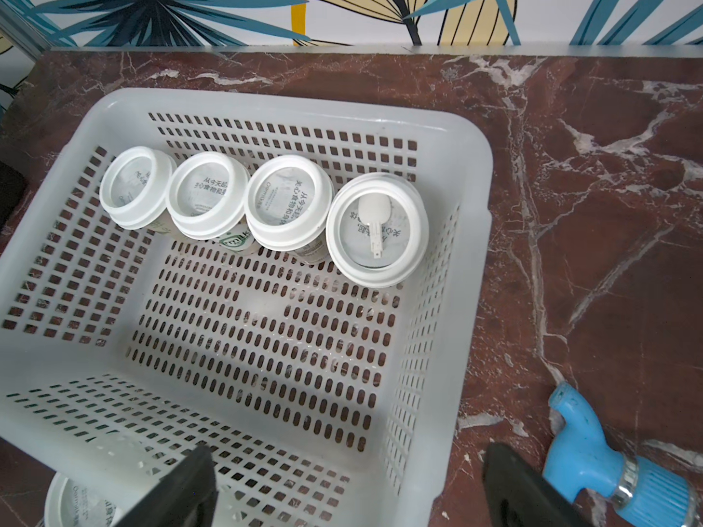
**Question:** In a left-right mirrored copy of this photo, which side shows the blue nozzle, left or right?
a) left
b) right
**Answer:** a

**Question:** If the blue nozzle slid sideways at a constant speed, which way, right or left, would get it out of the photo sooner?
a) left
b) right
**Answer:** b

